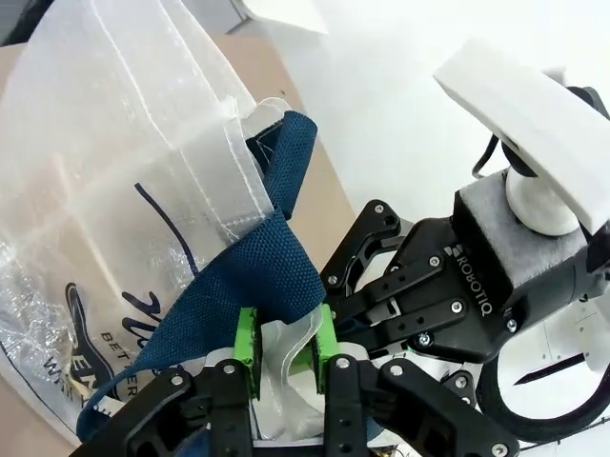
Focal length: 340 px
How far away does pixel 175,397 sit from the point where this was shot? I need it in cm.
Approximately 9.0 cm.
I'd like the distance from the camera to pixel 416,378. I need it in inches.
3.9 in or so.
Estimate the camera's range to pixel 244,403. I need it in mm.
89 mm or so.
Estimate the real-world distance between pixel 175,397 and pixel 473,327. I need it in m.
About 0.118 m apart.
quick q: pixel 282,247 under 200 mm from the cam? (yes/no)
yes
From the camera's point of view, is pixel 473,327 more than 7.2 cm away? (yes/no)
yes
